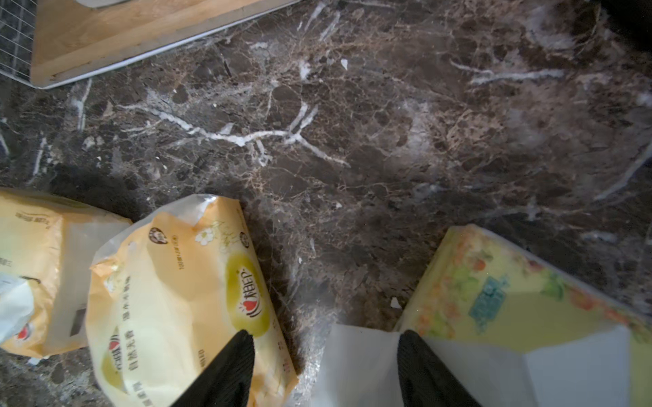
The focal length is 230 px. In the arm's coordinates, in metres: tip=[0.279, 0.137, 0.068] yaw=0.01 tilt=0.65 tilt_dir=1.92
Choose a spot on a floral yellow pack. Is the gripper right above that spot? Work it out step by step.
Floral yellow pack: at (180, 290)
Where the gripper would land: (345, 305)
Error right in the picture ≈ -0.074 m
Error up in the picture ≈ 0.015 m
Picture right, in the arm's axes = (cos(yaw), sin(yaw)) = (cos(0.01), sin(0.01)) = (1.000, 0.010)
Picture up, in the arm's axes = (-sin(yaw), cos(yaw)) = (-0.010, 1.000)
Move = error right × picture right + error up × picture up = -0.074 × (1.000, 0.010) + 0.015 × (-0.010, 1.000) = (-0.074, 0.014) m
Target = tip + move = (0.279, 0.137) + (-0.074, 0.014) = (0.205, 0.151) m
Distance to move = √((-0.074)² + 0.014²) = 0.075 m
Lined up (within 0.02 m)? 0.075 ≥ 0.02, so no
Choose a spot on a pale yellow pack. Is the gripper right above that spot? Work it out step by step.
Pale yellow pack: at (55, 231)
Where the gripper would land: (345, 305)
Error right in the picture ≈ -0.181 m
Error up in the picture ≈ 0.043 m
Picture right, in the arm's axes = (cos(yaw), sin(yaw)) = (cos(0.01), sin(0.01)) = (1.000, 0.010)
Picture up, in the arm's axes = (-sin(yaw), cos(yaw)) = (-0.010, 1.000)
Move = error right × picture right + error up × picture up = -0.181 × (1.000, 0.010) + 0.043 × (-0.010, 1.000) = (-0.181, 0.041) m
Target = tip + move = (0.279, 0.137) + (-0.181, 0.041) = (0.098, 0.178) m
Distance to move = √((-0.181)² + 0.041²) = 0.186 m
Lined up (within 0.02 m)? 0.186 ≥ 0.02, so no
